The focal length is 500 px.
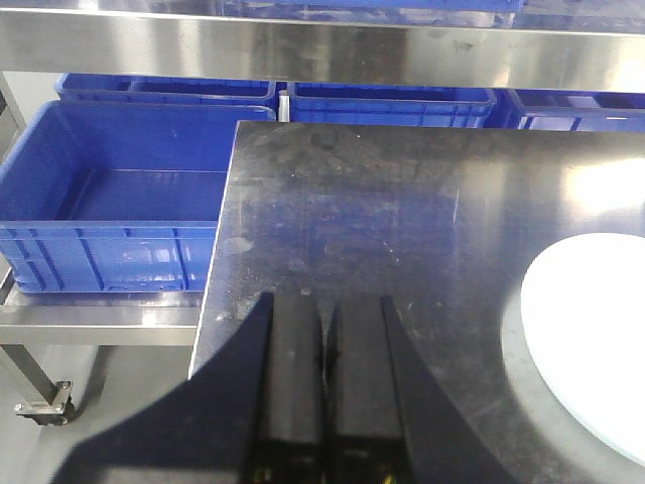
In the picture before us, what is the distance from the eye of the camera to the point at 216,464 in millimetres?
60

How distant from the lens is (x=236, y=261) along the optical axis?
0.371 m

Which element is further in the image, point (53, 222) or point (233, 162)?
point (53, 222)

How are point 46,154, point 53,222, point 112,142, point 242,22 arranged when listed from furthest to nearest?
point 112,142, point 46,154, point 53,222, point 242,22

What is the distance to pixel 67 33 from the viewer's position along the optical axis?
429 millimetres

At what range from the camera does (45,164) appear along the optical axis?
881 mm

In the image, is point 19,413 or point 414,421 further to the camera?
point 19,413

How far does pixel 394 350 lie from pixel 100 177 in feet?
3.294

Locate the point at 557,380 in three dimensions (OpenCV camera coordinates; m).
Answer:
(0.156, 0.103, 0.317)

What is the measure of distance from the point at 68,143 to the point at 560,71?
84.3 centimetres

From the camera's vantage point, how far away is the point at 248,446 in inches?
2.57

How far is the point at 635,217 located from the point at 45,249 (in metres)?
0.734

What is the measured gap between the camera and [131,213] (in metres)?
0.930

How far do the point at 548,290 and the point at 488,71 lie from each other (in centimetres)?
20.7

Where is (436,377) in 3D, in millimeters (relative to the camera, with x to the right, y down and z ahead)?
(79, 99, 311)

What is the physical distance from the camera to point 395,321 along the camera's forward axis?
0.105 meters

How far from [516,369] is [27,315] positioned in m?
0.733

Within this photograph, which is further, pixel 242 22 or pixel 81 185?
pixel 81 185

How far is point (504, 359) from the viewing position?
0.323m

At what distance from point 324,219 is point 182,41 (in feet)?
0.649

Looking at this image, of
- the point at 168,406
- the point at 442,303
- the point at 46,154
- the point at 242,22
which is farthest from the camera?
the point at 46,154

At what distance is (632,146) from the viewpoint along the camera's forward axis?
1.599 feet

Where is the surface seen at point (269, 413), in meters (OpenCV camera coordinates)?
(-0.006, 0.032, 0.081)
